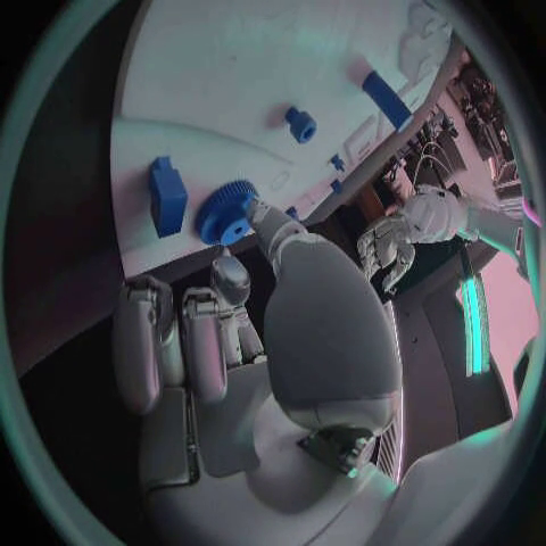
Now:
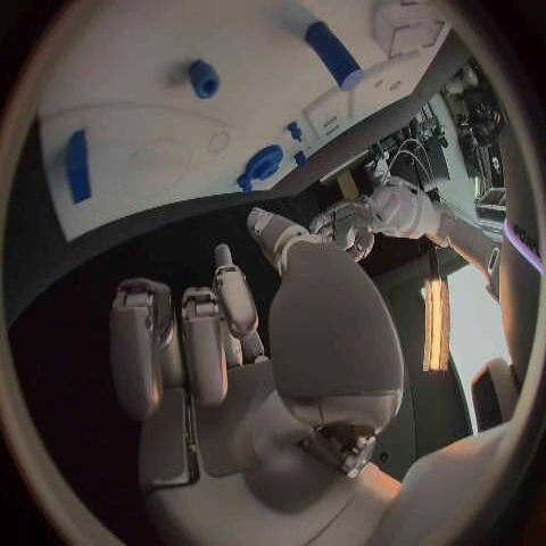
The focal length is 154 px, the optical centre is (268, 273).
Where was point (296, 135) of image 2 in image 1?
[338, 166]
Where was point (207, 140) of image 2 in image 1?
[272, 178]
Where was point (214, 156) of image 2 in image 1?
[273, 193]
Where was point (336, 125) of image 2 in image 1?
[367, 150]
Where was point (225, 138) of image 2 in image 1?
[286, 175]
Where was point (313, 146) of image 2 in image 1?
[347, 172]
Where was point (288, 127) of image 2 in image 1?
[331, 160]
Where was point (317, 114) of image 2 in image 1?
[356, 143]
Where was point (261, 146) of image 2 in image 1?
[309, 179]
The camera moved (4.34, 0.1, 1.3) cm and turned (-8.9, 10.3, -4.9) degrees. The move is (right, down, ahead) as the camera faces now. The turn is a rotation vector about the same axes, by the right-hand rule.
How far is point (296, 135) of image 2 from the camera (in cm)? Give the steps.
Match in image 1: (338, 166)
Lens distortion: too large to triangulate
Estimated depth ≈ 16.7 cm
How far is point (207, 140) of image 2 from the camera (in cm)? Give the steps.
Match in image 1: (272, 178)
Lens distortion: too large to triangulate
Estimated depth ≈ 11.6 cm
